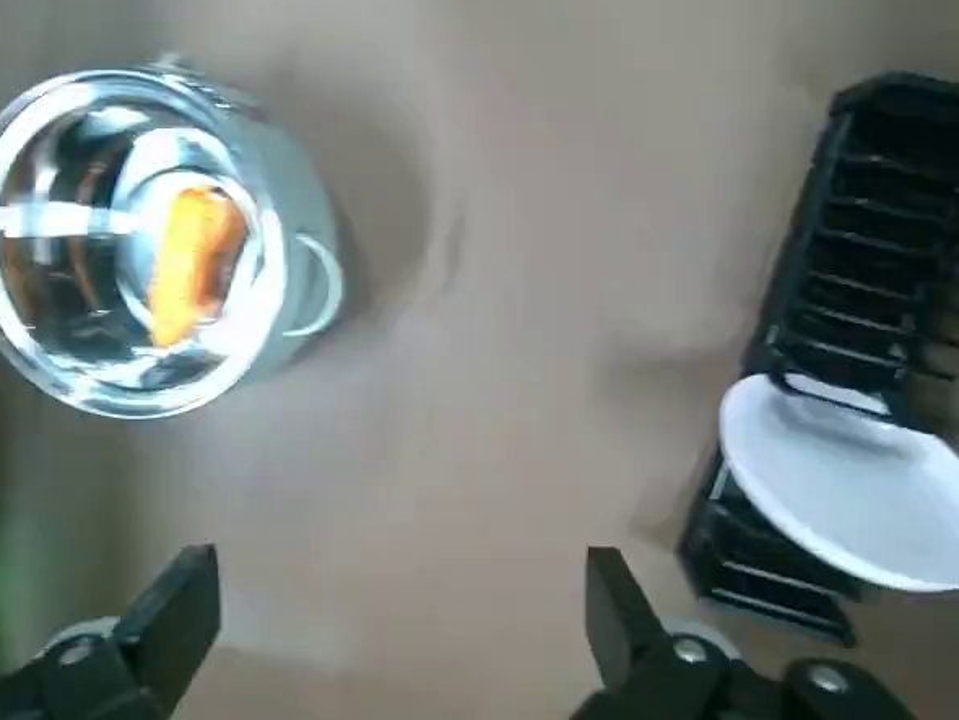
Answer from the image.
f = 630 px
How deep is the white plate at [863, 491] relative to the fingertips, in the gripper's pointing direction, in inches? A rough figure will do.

11

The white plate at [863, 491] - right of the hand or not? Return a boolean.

True

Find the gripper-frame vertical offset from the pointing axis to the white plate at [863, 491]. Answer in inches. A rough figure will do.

down by 4

